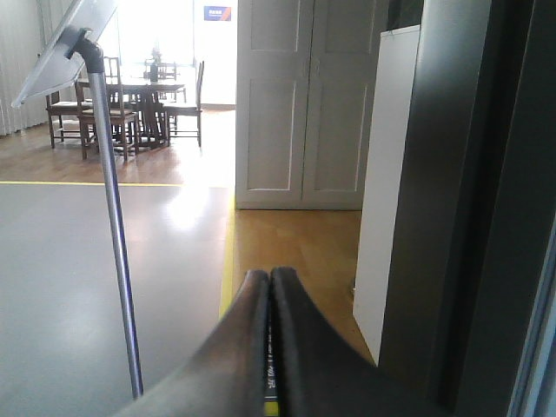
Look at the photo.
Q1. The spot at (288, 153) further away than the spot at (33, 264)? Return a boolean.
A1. true

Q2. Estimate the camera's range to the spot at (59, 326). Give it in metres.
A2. 1.62 meters

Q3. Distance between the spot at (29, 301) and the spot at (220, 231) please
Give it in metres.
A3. 1.00 meters

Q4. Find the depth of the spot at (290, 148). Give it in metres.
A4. 2.65 meters

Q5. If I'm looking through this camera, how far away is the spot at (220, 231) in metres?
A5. 2.44 meters

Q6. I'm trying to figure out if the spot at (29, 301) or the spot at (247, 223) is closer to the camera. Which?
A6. the spot at (29, 301)

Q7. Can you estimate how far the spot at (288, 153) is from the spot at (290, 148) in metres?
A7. 0.03 meters

